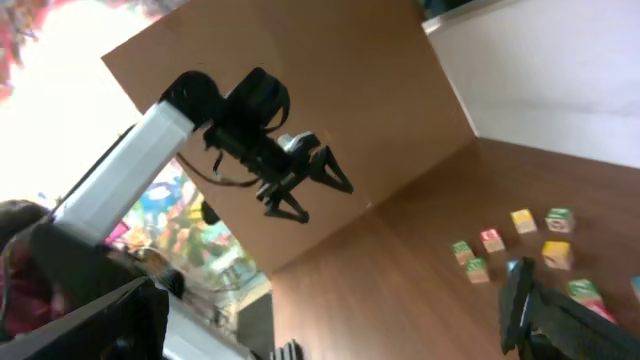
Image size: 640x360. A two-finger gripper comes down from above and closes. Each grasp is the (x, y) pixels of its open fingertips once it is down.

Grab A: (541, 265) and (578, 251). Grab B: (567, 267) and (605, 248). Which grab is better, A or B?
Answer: A

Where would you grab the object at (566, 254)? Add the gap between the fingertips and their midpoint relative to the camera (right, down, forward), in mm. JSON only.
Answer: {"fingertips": [[541, 267], [576, 249]], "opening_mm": 61, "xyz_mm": [392, 128, 521]}

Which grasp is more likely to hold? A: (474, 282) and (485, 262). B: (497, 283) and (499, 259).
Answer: A

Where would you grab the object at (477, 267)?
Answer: [[460, 280], [498, 266]]

